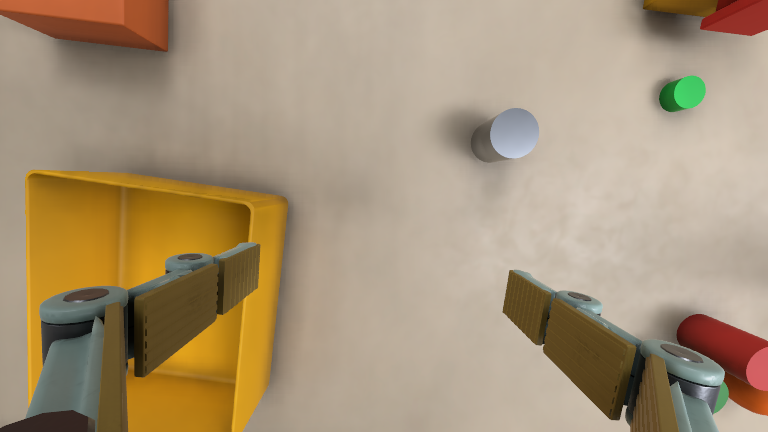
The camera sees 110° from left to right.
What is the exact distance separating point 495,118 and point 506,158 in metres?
0.04

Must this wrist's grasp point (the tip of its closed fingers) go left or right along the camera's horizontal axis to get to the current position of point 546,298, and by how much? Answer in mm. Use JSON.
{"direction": "right", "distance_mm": 92}

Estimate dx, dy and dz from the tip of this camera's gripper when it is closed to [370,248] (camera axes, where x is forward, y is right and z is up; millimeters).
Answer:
(175, -18, 0)

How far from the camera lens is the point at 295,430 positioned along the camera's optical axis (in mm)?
405

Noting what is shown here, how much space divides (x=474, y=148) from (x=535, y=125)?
0.07m

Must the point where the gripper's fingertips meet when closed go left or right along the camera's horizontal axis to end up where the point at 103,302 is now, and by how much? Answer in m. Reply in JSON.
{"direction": "left", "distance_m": 0.095}

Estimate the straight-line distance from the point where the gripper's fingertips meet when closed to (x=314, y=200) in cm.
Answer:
20.2

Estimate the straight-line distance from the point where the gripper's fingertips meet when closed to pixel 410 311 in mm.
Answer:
210

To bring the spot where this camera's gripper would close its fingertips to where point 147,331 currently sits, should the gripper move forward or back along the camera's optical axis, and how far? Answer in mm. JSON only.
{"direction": "back", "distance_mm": 94}

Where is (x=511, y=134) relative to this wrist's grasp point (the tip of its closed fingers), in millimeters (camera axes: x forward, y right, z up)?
(94, 136, 131)

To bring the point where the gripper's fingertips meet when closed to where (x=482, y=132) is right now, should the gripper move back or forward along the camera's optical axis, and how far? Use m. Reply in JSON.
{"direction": "forward", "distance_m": 0.118}

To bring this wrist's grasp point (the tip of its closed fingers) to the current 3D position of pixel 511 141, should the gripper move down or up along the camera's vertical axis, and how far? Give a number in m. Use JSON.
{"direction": "up", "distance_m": 0.124}

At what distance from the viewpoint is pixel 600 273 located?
1.232 feet

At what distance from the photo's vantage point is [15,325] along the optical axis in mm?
383

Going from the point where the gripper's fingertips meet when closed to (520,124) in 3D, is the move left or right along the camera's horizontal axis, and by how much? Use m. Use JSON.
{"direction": "right", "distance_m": 0.144}

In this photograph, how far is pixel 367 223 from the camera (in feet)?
1.20

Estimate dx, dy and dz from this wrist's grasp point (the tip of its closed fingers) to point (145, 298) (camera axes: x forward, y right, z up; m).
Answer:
(-0.095, -0.088, 0.014)

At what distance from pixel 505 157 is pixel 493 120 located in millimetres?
41

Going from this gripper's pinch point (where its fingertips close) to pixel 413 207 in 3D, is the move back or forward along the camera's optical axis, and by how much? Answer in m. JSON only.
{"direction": "forward", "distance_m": 0.168}

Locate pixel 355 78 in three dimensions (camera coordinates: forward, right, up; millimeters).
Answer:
(343, -36, 174)
